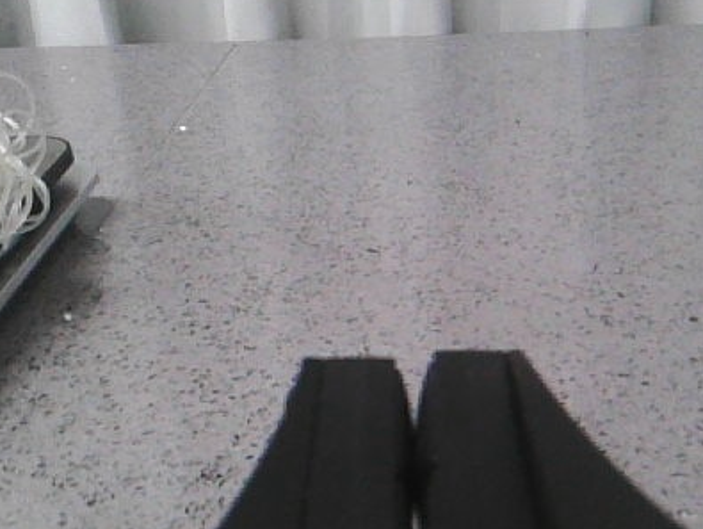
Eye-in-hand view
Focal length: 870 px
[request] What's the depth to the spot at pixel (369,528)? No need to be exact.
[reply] around 0.08m
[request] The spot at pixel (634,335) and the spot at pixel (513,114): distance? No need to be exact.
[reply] around 0.23m
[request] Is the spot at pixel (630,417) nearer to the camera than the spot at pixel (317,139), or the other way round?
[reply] the spot at pixel (630,417)
